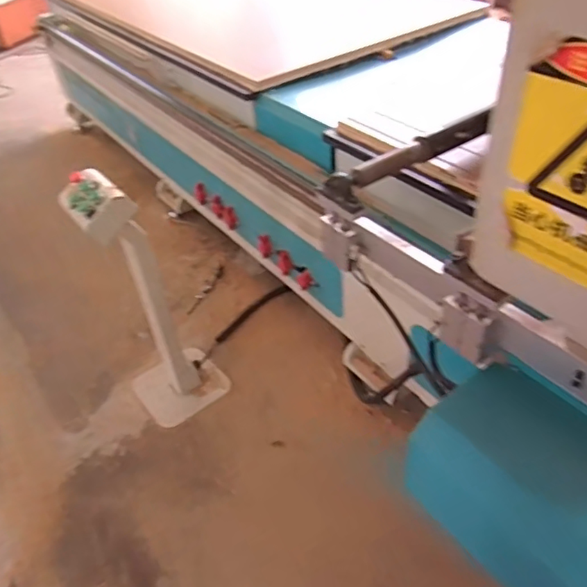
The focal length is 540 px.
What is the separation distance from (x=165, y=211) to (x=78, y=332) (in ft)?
2.787

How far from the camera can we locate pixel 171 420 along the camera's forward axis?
185.0 centimetres

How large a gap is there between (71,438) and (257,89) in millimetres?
1317

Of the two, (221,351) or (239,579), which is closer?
(239,579)

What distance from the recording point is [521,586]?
0.920 meters

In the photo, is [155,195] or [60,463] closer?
[60,463]

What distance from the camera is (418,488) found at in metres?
1.021

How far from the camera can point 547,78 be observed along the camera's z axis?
16.42 inches

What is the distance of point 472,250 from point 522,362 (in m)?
0.525

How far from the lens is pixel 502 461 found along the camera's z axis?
887mm

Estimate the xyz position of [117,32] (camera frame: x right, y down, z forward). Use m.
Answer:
(-0.790, -1.174, 2.444)

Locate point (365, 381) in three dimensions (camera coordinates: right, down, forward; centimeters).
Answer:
(25.0, 30.8, 189.1)

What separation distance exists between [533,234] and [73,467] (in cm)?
165.3

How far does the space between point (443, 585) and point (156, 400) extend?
3.457ft

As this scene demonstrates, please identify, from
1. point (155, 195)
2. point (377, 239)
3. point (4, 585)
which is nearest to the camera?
point (377, 239)

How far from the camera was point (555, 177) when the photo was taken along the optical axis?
451 mm

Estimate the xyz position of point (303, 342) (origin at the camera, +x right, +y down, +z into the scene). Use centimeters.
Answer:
(3.9, 18.8, 209.4)

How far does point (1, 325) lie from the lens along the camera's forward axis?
2240 mm

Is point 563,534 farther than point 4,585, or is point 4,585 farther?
point 4,585

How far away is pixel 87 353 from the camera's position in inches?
80.89

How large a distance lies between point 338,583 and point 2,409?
129.8 centimetres

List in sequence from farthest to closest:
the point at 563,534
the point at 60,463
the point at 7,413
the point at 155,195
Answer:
the point at 155,195, the point at 7,413, the point at 60,463, the point at 563,534

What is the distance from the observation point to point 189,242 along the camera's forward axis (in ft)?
8.162
